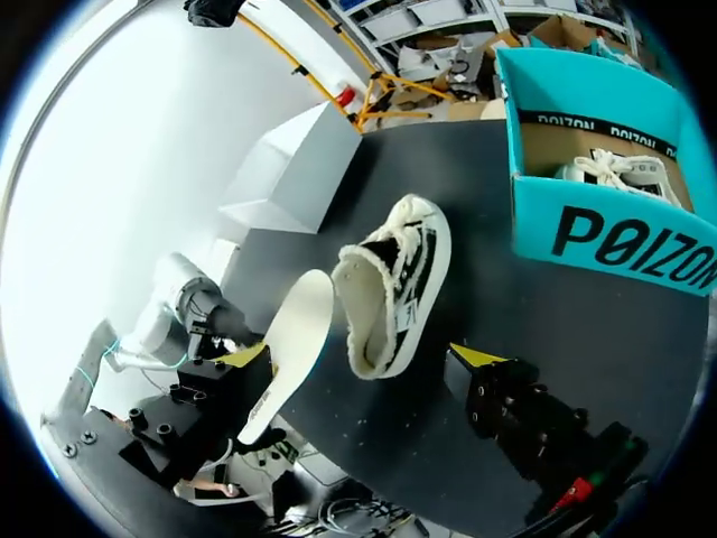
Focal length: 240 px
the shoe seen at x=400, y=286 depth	25 cm
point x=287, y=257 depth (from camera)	55 cm
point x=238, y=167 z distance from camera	138 cm
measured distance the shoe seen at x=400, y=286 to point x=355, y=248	6 cm
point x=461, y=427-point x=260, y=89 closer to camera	Point x=461, y=427
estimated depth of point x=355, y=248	25 cm
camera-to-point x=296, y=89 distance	150 cm
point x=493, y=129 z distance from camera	34 cm
